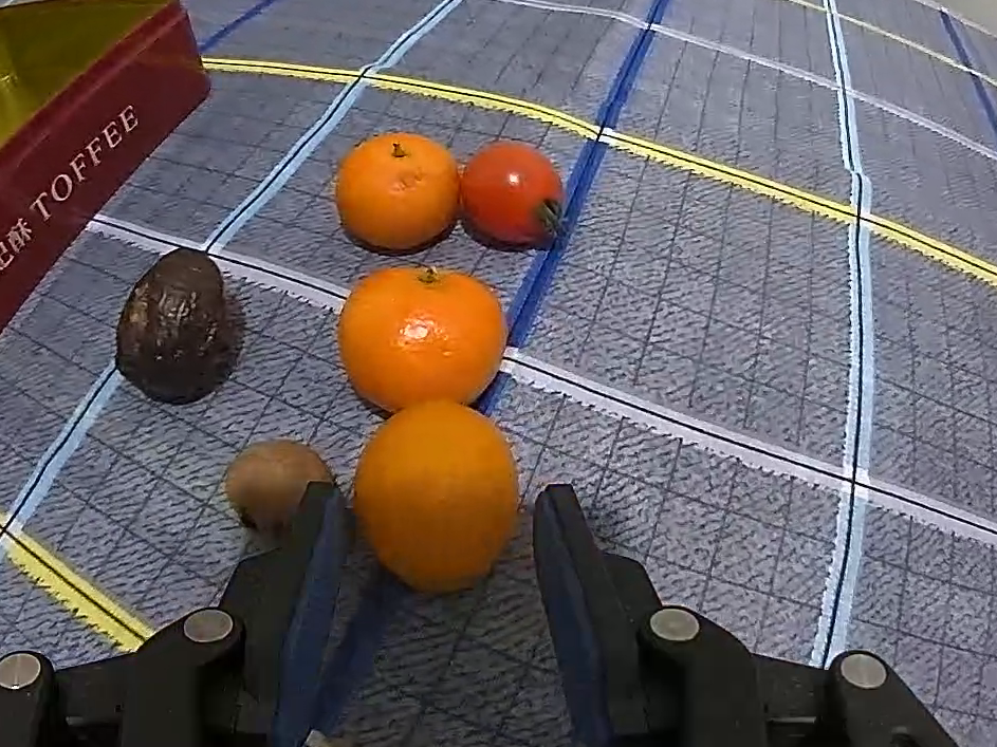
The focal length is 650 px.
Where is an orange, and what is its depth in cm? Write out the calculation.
Position in the image: (439, 478)
Endpoints: (388, 570), (485, 417)
Size in pixels = √((485 − 388)² + (570 − 417)²) = 181 px
Physical size ≈ 3.7 cm
Depth = focal length × physical size / size in pixels = 650 × 3.7 / 181 = 13.3 cm
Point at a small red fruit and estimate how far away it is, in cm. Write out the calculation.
Position in the image: (509, 187)
Endpoints: (460, 194), (562, 194)
Size in pixels = 562 − 460 = 102 px
Physical size ≈ 3.0 cm
Depth = focal length × physical size / size in pixels = 650 × 3.0 / 102 = 19.1 cm
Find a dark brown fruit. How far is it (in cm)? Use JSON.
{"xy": [180, 330], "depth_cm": 15.6}
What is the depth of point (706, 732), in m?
0.06
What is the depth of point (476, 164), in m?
0.19
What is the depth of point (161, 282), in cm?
16.1
